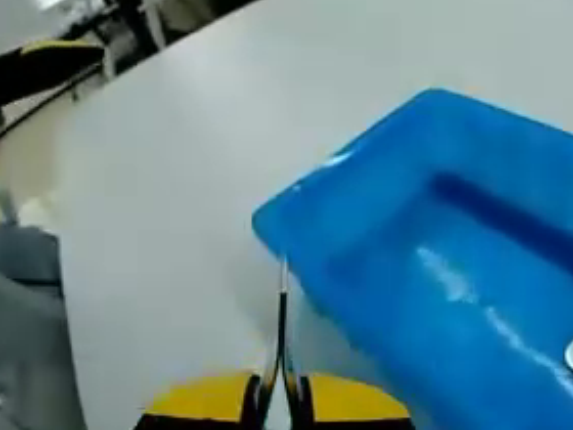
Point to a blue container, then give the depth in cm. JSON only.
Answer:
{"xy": [504, 277], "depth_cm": 17.7}

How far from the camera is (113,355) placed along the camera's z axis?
22.7cm

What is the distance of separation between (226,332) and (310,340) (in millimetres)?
46

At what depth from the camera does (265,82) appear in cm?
42.5

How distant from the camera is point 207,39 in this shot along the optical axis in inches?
24.73

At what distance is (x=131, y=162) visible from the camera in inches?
15.66

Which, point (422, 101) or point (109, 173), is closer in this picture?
point (422, 101)

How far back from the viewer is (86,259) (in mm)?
306

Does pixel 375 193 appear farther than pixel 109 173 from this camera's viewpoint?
No

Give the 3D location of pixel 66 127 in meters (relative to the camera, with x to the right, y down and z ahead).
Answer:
(-0.323, -0.121, 0.568)

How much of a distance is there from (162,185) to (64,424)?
204mm

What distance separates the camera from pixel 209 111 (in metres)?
0.420

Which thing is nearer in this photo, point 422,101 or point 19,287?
point 422,101

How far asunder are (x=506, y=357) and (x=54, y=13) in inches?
167.11

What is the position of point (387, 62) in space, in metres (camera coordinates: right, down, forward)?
(0.093, -0.137, 0.369)

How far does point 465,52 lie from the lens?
336 mm

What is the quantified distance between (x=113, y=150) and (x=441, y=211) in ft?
1.160

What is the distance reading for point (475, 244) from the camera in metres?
0.195
